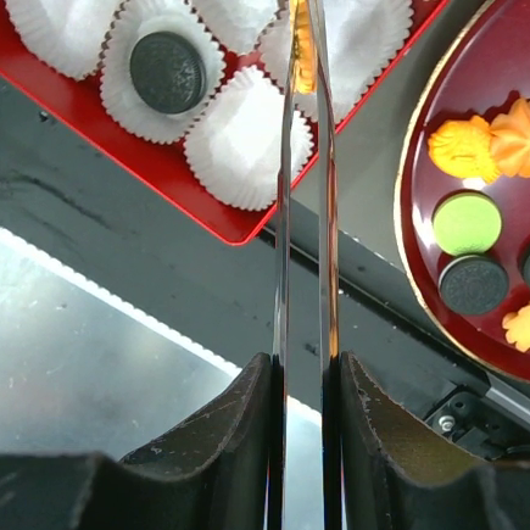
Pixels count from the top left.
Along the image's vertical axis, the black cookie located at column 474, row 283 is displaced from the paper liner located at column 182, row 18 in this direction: down.
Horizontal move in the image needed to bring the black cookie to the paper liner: left.
